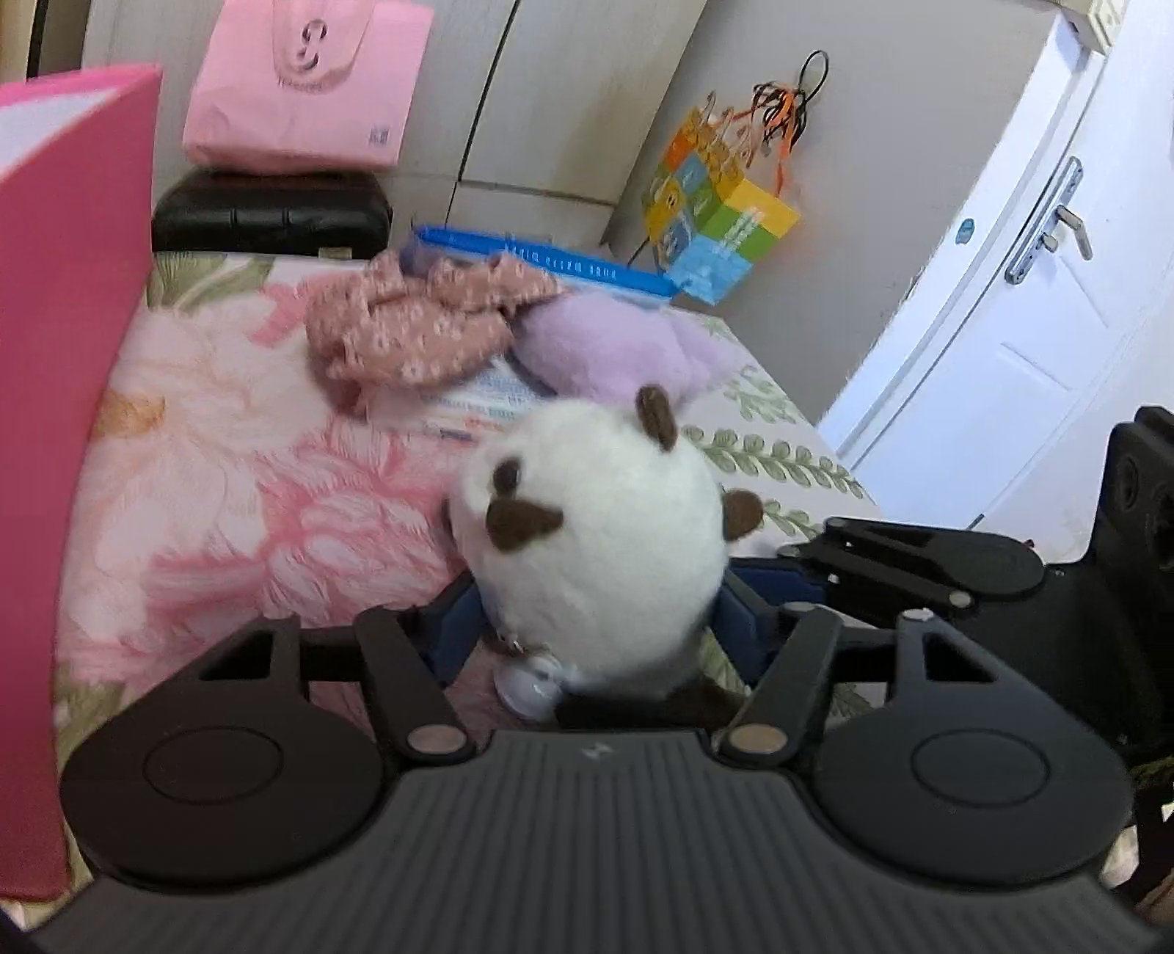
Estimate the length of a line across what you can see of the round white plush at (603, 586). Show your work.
Actual span ≈ 7.3 cm
Opposite edges: (600, 700), (610, 406)
Span in pixels = √((610 − 600)² + (700 − 406)²) = 294 px
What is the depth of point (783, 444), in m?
0.305
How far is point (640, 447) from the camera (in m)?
0.129
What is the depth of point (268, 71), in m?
0.485
